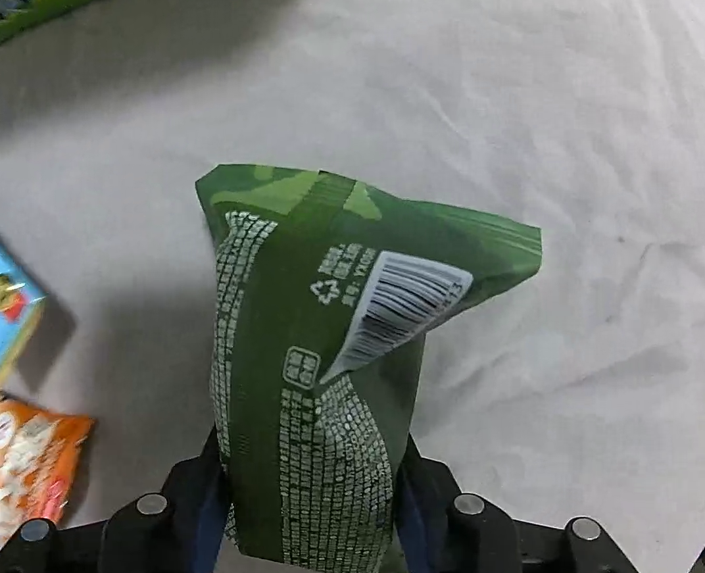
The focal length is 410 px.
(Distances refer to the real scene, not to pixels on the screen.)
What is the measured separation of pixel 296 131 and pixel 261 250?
60 millimetres

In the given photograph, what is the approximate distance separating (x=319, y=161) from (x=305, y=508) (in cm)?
9.4

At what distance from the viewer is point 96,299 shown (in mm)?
112

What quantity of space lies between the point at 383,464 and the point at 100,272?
10.3 centimetres

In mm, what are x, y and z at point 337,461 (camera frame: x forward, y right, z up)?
(77, -3, -35)

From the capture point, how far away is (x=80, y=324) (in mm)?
112

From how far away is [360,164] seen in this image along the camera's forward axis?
4.65 inches

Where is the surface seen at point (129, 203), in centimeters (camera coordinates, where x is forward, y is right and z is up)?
(11.3, -7.0, 2.8)

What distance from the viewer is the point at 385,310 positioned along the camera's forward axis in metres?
0.069

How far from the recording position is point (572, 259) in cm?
11.9

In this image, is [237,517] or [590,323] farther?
[590,323]

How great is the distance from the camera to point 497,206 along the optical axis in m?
0.121

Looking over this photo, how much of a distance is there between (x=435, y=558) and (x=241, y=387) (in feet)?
0.161

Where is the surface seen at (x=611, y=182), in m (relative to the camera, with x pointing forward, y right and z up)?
(0.122, 0.095, 0.039)

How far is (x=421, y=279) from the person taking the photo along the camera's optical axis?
0.227ft

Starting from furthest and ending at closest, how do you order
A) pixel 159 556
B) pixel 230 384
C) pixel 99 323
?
pixel 99 323
pixel 230 384
pixel 159 556

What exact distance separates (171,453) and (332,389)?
0.078m

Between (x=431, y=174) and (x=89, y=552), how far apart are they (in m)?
0.131

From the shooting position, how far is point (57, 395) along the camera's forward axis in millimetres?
111

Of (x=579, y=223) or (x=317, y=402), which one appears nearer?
(x=317, y=402)

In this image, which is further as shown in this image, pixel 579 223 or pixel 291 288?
pixel 579 223

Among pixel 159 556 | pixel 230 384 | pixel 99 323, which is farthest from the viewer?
pixel 99 323

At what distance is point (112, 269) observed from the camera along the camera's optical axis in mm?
113
